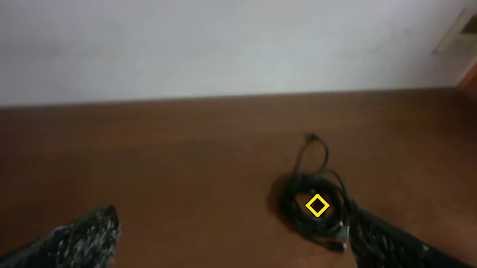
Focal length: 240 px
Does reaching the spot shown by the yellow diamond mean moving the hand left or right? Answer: Right.
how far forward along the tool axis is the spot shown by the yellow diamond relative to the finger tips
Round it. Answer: 26 cm.
